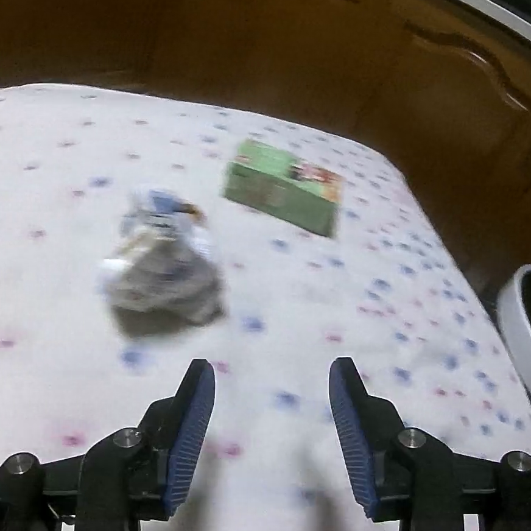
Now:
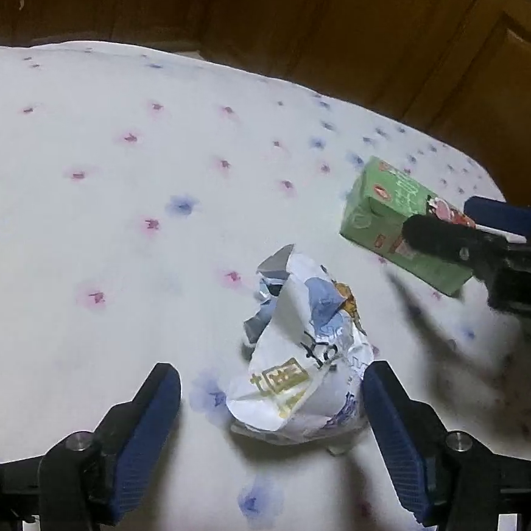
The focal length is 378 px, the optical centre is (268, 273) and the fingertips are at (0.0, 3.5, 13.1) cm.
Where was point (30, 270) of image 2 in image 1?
out of view
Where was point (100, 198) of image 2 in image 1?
[43, 180]
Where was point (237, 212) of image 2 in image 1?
[140, 184]
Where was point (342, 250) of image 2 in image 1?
[219, 205]
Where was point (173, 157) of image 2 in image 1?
[97, 154]
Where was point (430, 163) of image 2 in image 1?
[315, 148]
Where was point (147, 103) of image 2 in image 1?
[81, 121]
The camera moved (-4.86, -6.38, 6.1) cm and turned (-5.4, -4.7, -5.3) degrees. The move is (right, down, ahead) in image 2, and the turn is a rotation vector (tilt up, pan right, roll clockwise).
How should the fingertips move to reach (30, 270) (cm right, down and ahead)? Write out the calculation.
Same point in image 1: out of view, so can't triangulate
Estimated depth: about 13.7 cm
Right of the camera: about -10.1 cm
Down from the camera: about -0.1 cm
From the fingertips = (right, down, depth) - fingertips = (-10.1, -0.1, 13.7) - (0.0, 3.5, 13.1) = (-10.1, -3.6, 0.6) cm
Would closing now pinch that exact spot? no
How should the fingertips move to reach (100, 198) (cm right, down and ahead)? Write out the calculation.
Same point in image 1: (43, 180)
Lens distortion: too large to triangulate
Estimated depth: about 16.9 cm
Right of the camera: about -8.2 cm
Down from the camera: about -3.6 cm
From the fingertips = (right, down, depth) - fingertips = (-8.2, -3.6, 16.9) - (0.0, 3.5, 13.1) = (-8.2, -7.1, 3.8) cm
Would closing now pinch that exact spot? no
